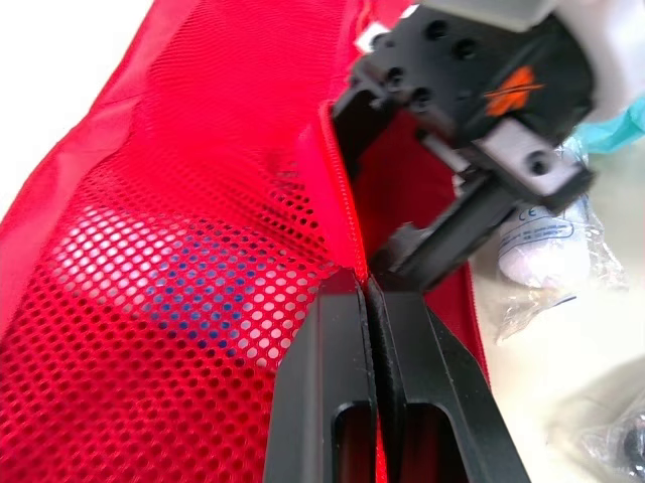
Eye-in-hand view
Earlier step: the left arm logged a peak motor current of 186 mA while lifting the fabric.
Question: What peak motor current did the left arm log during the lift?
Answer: The left arm logged a peak motor current of 186 mA.

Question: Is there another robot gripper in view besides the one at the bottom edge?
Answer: Yes, a second black gripper is in view at the upper right.

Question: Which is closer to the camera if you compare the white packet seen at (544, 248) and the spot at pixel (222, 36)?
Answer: The white packet seen at (544, 248).

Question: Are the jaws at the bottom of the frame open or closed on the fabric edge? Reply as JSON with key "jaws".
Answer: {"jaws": "closed"}

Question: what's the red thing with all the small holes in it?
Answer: It's a piece of red mesh fabric, which looks like part of a bag.

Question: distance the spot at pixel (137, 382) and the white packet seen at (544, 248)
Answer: 6.1 inches.

